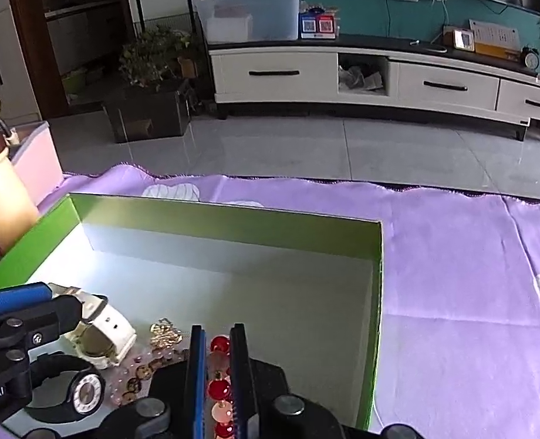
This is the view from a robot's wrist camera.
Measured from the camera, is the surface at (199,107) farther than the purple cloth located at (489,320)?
yes

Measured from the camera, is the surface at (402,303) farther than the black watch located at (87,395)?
yes

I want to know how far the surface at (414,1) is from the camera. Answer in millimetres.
approximately 1560 millimetres

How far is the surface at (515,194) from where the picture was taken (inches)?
approximately 48.5 inches

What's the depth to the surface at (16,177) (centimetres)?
approximately 32.0 centimetres

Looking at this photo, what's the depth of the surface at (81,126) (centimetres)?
approximately 202.3 centimetres

